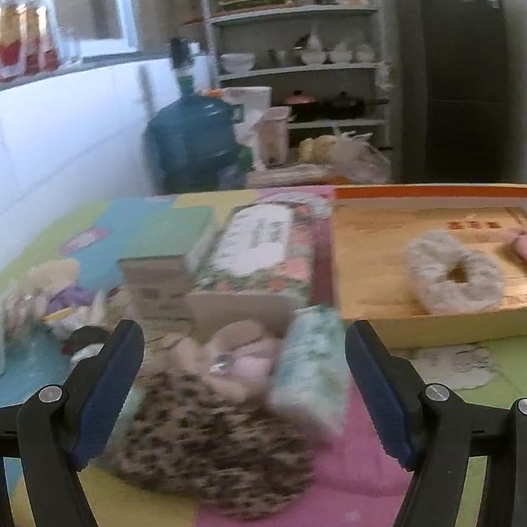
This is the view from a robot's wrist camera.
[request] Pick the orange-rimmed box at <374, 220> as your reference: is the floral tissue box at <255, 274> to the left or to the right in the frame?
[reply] Left
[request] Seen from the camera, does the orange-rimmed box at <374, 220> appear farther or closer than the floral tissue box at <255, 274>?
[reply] Farther
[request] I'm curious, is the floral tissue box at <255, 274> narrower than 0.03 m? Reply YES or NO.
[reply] NO
